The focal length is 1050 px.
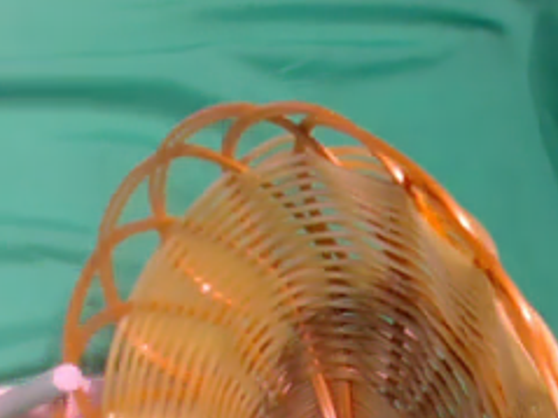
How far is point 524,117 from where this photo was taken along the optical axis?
59.6cm

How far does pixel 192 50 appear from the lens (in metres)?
0.504

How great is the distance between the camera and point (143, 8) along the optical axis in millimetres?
499

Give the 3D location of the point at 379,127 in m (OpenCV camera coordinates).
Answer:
(0.051, -0.042, 0.543)

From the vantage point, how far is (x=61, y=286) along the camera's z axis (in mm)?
446

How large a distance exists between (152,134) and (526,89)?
231mm

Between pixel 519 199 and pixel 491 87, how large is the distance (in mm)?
65

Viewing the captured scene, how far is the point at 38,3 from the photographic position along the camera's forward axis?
1.564 feet

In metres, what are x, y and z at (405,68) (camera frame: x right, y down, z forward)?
(0.067, -0.074, 0.562)

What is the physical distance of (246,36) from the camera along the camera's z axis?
520mm

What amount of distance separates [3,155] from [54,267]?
0.050m

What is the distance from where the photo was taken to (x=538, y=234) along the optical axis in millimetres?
576

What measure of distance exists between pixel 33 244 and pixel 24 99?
0.063 metres

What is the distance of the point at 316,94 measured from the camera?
0.530 m

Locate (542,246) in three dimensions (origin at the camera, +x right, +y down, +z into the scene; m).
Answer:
(0.146, 0.020, 0.574)

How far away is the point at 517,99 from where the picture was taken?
0.597 m
